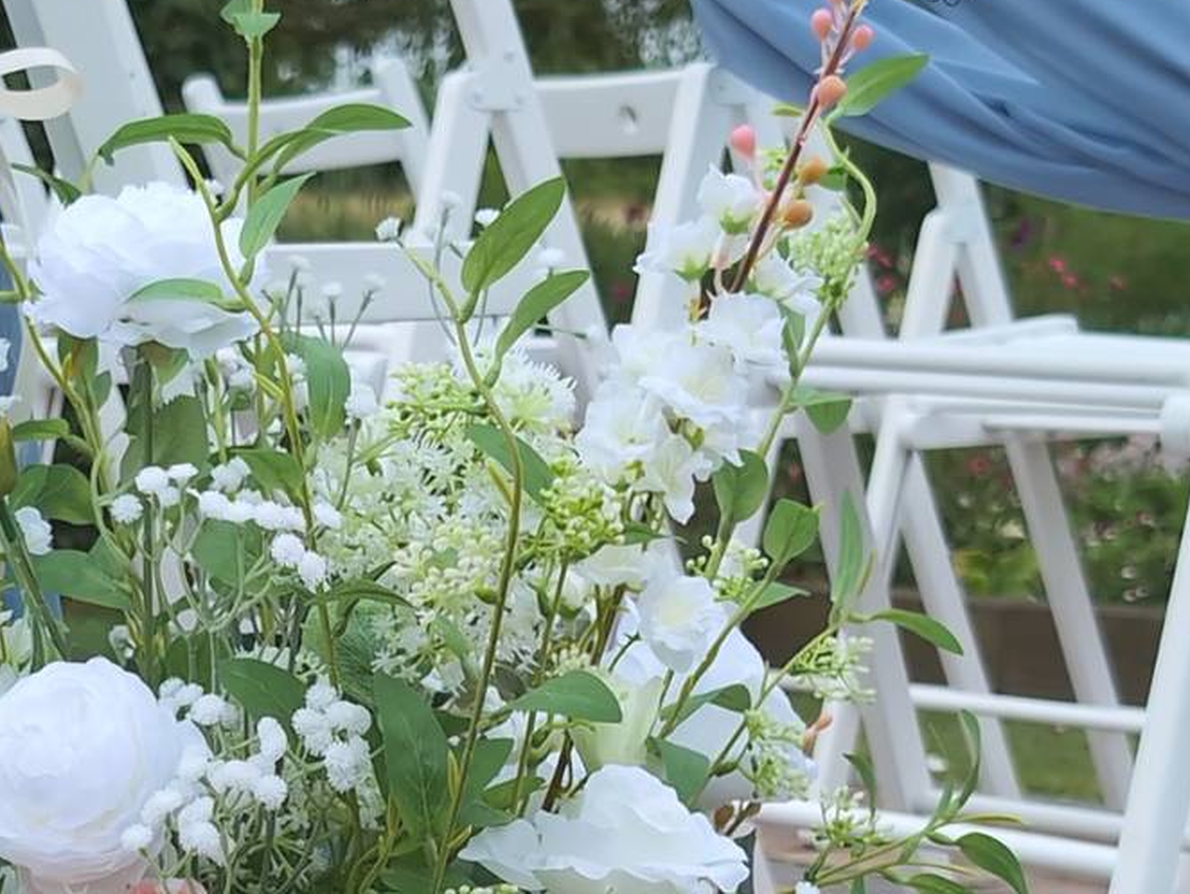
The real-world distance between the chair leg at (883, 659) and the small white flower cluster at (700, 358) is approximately 1.51 metres.
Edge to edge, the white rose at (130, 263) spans 0.08 metres.
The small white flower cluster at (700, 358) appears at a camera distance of 1.55 metres.
